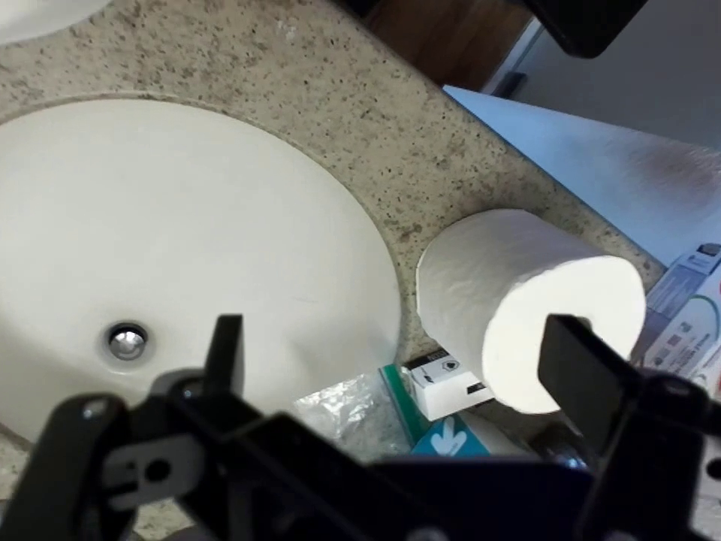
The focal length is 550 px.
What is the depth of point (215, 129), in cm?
40.5
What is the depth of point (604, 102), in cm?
112.4
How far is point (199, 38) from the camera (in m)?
0.371
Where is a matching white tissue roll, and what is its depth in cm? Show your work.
Pixel: (508, 271)
Edge pixels: (486, 385), (561, 231)
Apparent size = sqrt((561 - 486)**2 + (385 - 231)**2) = 171 px
Real size ~ 13.2 cm
Depth = focal length * real size / apparent size = 550 * 13.2 / 171 = 42.5 cm
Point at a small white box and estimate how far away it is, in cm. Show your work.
Pixel: (444, 385)
Edge pixels: (434, 352), (457, 411)
Apparent size = sqrt((457 - 434)**2 + (411 - 352)**2) = 63 px
Real size ~ 5.7 cm
Depth = focal length * real size / apparent size = 550 * 5.7 / 63 = 49.8 cm
